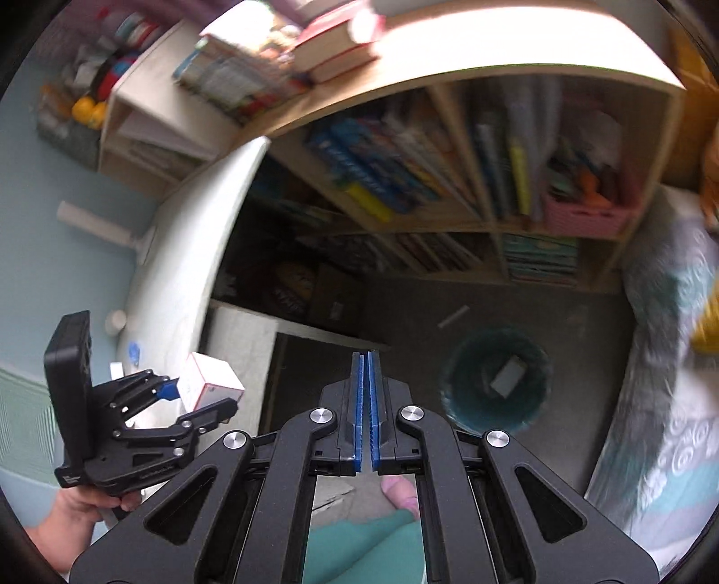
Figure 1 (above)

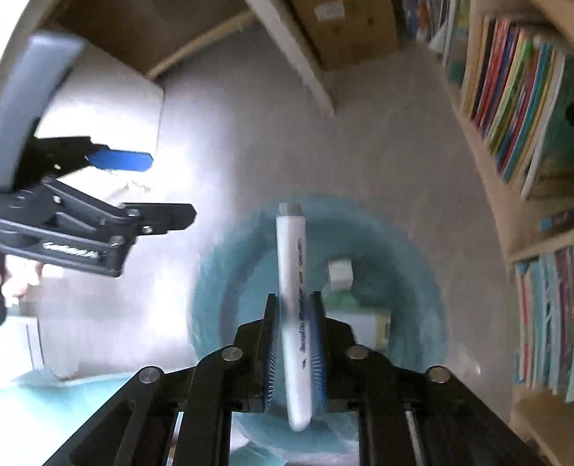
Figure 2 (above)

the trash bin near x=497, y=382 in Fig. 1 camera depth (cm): 65
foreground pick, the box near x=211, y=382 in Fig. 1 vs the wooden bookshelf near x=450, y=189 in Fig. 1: box
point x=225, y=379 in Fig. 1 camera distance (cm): 19
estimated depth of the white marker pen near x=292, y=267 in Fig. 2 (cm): 12
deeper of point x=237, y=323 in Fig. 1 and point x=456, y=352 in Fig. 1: point x=456, y=352 in Fig. 1
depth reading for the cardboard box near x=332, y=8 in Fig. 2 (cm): 37
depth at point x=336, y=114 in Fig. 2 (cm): 52
